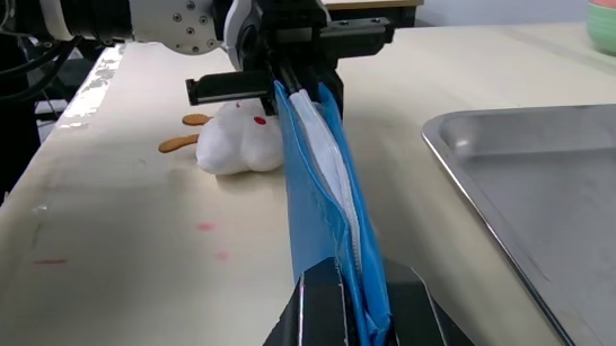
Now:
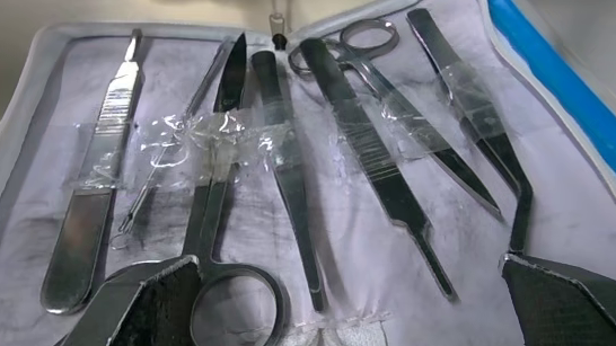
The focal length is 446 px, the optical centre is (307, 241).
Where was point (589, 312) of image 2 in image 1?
on the gripper
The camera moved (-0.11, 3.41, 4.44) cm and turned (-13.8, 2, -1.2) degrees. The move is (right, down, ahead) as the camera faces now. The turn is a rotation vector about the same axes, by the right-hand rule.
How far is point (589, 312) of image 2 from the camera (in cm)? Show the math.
Match in image 1: it moves with the camera, so can't triangulate
Estimated depth ≈ 6.8 cm
